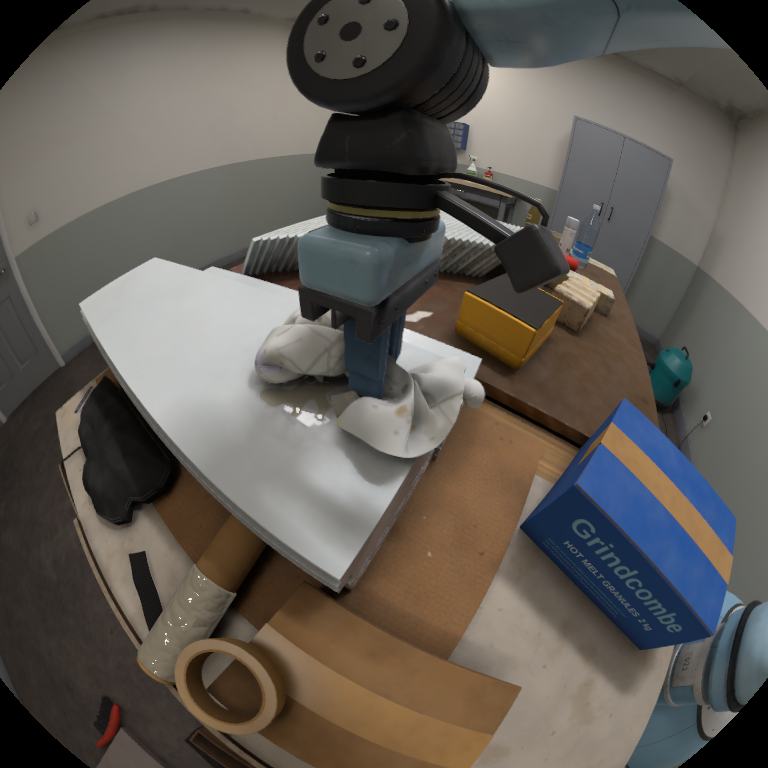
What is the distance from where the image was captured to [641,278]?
1.998 m

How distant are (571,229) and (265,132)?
2.941m

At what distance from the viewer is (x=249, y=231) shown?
102.58 inches

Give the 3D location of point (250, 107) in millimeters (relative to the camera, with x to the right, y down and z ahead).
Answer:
(-1287, -2665, 1684)

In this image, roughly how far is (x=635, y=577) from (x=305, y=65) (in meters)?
0.466

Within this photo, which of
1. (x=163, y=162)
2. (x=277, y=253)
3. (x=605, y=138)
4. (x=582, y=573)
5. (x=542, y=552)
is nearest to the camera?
(x=582, y=573)

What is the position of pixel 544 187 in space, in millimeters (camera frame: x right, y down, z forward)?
(1591, -1948, 2121)

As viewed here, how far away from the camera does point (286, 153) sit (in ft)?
7.774

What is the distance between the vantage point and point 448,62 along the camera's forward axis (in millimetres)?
58

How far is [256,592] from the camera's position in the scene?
241 millimetres

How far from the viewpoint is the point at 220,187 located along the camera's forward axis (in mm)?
2030

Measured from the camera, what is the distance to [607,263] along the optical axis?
187.1 centimetres

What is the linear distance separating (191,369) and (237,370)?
0.055m

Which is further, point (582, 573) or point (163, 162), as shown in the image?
point (163, 162)

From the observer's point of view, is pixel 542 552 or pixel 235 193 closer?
pixel 542 552

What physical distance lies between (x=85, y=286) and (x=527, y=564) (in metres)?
2.994

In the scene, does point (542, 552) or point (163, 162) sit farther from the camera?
point (163, 162)

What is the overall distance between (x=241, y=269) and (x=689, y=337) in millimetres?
3228

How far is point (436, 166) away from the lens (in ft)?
0.344

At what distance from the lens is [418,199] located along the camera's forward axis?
4.44 inches

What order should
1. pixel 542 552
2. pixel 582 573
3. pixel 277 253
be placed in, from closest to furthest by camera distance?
pixel 582 573
pixel 542 552
pixel 277 253

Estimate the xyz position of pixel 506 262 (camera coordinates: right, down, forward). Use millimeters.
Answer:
(51, -51, 108)

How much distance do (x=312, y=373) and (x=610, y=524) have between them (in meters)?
0.311
